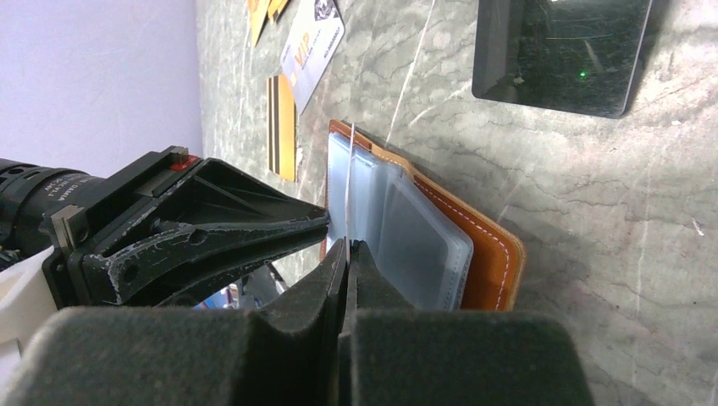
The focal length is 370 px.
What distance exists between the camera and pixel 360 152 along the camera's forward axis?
0.181 meters

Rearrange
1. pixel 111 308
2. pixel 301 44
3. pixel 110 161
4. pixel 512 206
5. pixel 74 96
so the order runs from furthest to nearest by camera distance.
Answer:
pixel 110 161 > pixel 74 96 > pixel 301 44 > pixel 512 206 > pixel 111 308

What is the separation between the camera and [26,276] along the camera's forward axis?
132mm

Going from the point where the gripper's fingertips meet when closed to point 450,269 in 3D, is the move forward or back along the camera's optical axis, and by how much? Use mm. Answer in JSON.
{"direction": "back", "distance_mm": 27}

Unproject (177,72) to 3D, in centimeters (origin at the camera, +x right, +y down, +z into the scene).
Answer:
(-35.5, -24.3, 68.8)

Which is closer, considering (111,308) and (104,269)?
(111,308)

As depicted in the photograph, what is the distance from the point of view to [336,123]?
22.4 centimetres

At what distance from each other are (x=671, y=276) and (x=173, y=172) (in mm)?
214

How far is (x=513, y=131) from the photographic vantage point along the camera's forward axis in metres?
0.124

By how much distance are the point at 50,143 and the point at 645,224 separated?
0.817 meters

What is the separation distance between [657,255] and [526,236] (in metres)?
0.037

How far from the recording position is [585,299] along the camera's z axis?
108 mm

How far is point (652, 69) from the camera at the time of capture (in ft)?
0.292

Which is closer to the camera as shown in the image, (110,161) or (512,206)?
(512,206)

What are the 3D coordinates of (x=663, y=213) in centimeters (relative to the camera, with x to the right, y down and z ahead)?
(7.4, 0.3, 9.0)

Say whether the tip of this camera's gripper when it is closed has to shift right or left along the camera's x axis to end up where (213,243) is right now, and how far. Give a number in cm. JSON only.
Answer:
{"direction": "left", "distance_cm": 6.9}

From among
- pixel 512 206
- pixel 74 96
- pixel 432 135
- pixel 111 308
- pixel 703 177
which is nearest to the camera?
pixel 111 308

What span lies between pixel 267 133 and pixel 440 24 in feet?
0.786

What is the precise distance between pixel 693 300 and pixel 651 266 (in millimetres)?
11

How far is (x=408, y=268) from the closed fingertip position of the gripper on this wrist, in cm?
2.5

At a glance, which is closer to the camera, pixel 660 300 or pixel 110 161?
pixel 660 300

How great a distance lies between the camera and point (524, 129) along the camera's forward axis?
12.1 cm

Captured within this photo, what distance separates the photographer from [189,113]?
72.0cm

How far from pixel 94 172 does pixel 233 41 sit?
43.1 cm

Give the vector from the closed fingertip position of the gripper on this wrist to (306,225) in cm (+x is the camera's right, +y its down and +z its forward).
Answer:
(-2.8, -0.5, 6.4)

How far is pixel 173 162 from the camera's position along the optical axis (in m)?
0.207

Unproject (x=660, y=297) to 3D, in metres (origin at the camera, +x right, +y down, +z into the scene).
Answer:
(0.075, 0.024, 0.092)
